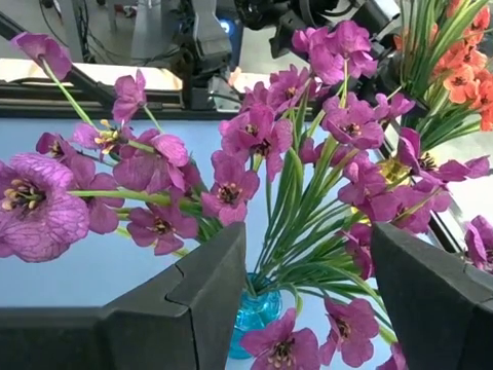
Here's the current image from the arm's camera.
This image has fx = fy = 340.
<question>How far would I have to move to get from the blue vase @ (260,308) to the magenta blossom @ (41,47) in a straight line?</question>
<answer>27 cm</answer>
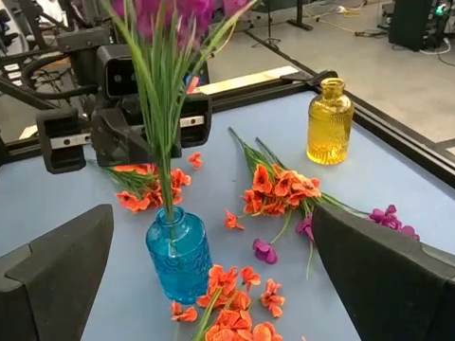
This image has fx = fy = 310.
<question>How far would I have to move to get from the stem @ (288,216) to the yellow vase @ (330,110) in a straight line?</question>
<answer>17 cm</answer>
